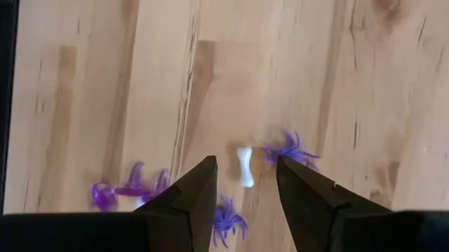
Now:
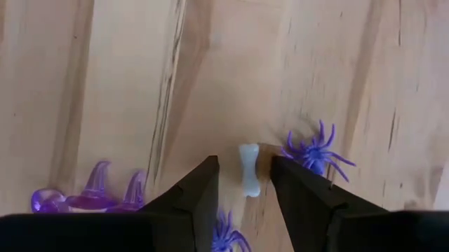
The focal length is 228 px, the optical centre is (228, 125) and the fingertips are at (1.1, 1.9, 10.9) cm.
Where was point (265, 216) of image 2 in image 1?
[259, 203]
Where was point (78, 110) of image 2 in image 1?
[122, 125]
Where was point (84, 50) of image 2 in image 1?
[126, 84]
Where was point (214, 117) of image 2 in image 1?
[218, 129]
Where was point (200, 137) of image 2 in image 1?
[208, 143]
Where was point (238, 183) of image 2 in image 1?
[237, 176]
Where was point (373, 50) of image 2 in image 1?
[336, 73]
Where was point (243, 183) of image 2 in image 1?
[241, 176]
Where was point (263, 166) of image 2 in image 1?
[255, 163]
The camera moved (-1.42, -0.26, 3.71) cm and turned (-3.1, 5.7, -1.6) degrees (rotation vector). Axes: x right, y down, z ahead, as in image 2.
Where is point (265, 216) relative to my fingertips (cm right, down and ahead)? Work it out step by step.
Match in image 1: (259, 203)
Lens distortion: small
Corrected for the turn = (259, 203) rotated by (3.1, -5.7, 1.6) degrees = (234, 189)
Parallax in x = 234 - 265 = -31 px
Pixels from centre = 234 - 228 = 6 px
Depth = (focal length × move right - pixels from centre × move ahead) / parallax = (228 × (-1.42) - 6 × 3.71) / (-31) = (-323.76 - 22.26) / (-31) = -346.02 / (-31) = 11.2 cm
Right of the camera = (x - centre x) × depth / focal length = (265 - 228) × 11.2 / 228 = 1.8 cm
Down from the camera = (y - centre y) × depth / focal length = (216 - 125) × 11.2 / 228 = 4.5 cm
Offset = (right, down, depth) - fingertips = (1.8, 4.5, 11.2) - (1.1, 1.9, 10.9) = (0.7, 2.6, 0.3) cm
Between the fingers? no
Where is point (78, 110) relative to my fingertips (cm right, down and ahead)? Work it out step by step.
Match in image 1: (122, 125)
Lens distortion: small
Corrected for the turn = (122, 125) rotated by (3.1, -5.7, 1.6) degrees = (93, 109)
Parallax in x = 93 - 78 = 15 px
Pixels from centre = 93 - 228 = -135 px
Depth = (focal length × move right - pixels from centre × move ahead) / parallax = (228 × (-1.42) - (-135) × 3.71) / 15 = (-323.76 - (-500.85)) / 15 = 177.09 / 15 = 11.8 cm
Right of the camera = (x - centre x) × depth / focal length = (78 - 228) × 11.8 / 228 = -7.8 cm
Down from the camera = (y - centre y) × depth / focal length = (110 - 125) × 11.8 / 228 = -0.8 cm
Offset = (right, down, depth) - fingertips = (-7.8, -0.8, 11.8) - (1.1, 1.9, 10.9) = (-8.9, -2.7, 0.9) cm
Between the fingers? no
